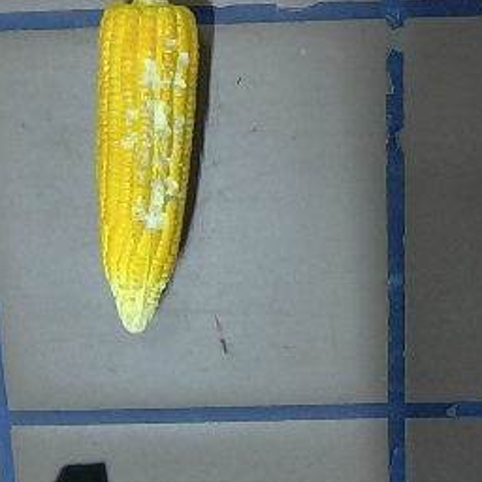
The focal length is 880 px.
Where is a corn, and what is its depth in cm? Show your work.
Pixel: (147, 36)
Endpoints: (97, 162), (189, 165)
Span in pixels = √((189 − 97)² + (165 − 162)²) = 92 px
Real span ≈ 4.6 cm
Distance = focal length × real span / span in pixels = 880 × 4.6 / 92 = 44.0 cm
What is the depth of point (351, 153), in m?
0.485
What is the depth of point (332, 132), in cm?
48.3
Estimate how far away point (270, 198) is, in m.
0.491
